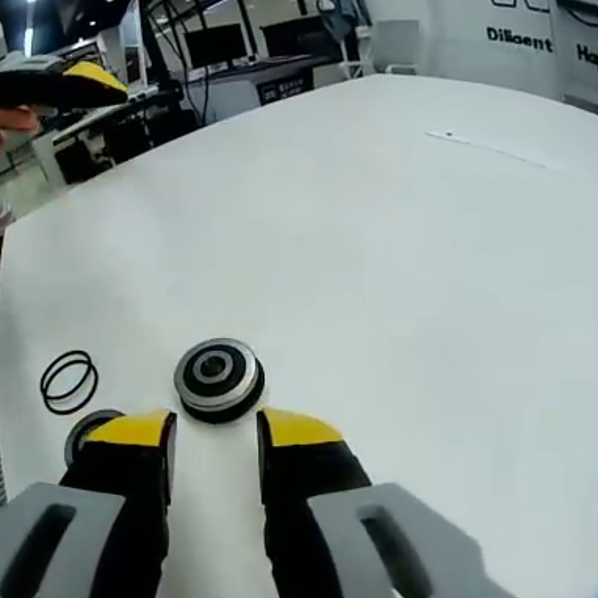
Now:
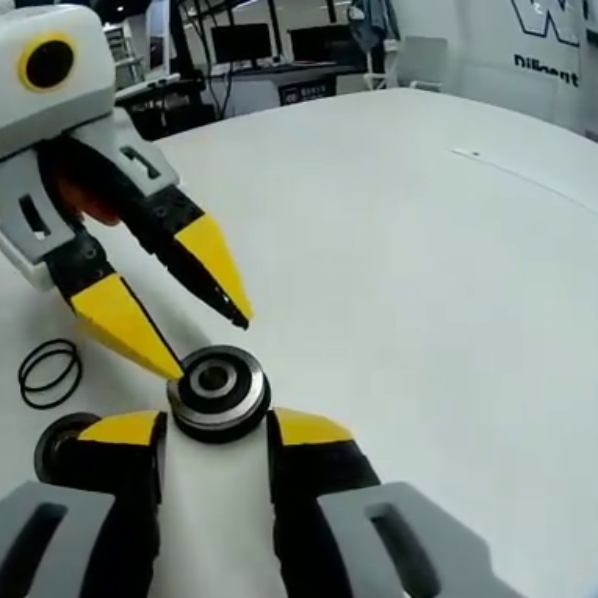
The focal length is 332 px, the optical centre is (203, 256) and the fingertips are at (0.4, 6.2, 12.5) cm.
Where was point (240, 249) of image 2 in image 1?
[228, 251]
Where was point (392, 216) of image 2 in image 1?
[368, 205]
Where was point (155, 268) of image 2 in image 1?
[151, 277]
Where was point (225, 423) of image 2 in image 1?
[225, 404]
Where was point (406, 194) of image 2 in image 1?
[381, 183]
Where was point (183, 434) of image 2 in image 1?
[189, 416]
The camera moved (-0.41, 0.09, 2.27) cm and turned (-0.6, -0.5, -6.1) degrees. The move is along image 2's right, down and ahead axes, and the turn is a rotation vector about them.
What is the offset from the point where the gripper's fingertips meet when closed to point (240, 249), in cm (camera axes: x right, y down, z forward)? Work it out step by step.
In image 1: (228, 251)
Lens distortion: small
With the camera's turn undone = (228, 251) rotated by (0.6, 0.5, 6.1) degrees = (231, 250)
Shift in x = 231 - 240 = -9 px, too small to triangulate
Estimated depth ≈ 24.4 cm
Right of the camera = (x - centre x) * depth / focal length = (240 - 203) * 24.4 / 332 = 2.7 cm
Down from the camera = (y - centre y) * depth / focal length = (249 - 256) * 24.4 / 332 = -0.5 cm
From the fingertips = (right, down, depth) - fingertips = (2.7, -0.5, 24.4) - (0.4, 6.2, 12.5) = (2.3, -6.7, 11.9) cm
Between the fingers? no
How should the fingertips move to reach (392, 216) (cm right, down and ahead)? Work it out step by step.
In image 1: (368, 205)
Lens distortion: too large to triangulate
Estimated depth ≈ 23.9 cm
Right of the camera ≈ 15.4 cm
Down from the camera ≈ -3.2 cm
From the fingertips = (right, down, depth) - fingertips = (15.4, -3.2, 23.9) - (0.4, 6.2, 12.5) = (15.0, -9.4, 11.4) cm
Between the fingers? no
